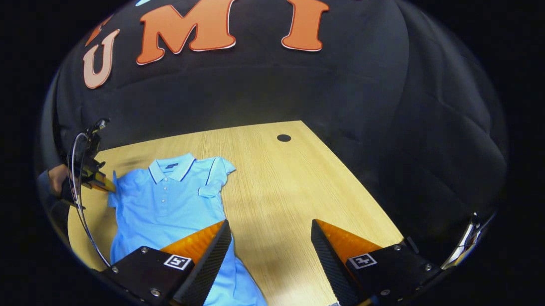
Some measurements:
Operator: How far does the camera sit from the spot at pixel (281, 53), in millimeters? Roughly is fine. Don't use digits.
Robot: Four hundred twenty-four millimetres
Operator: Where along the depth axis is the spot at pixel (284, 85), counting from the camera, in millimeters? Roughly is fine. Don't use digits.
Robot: Five hundred twenty-five millimetres
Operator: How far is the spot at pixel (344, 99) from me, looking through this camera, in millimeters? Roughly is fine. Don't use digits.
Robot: Five hundred seventy-six millimetres
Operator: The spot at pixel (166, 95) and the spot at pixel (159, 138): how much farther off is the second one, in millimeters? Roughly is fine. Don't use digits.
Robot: One hundred twenty-one millimetres
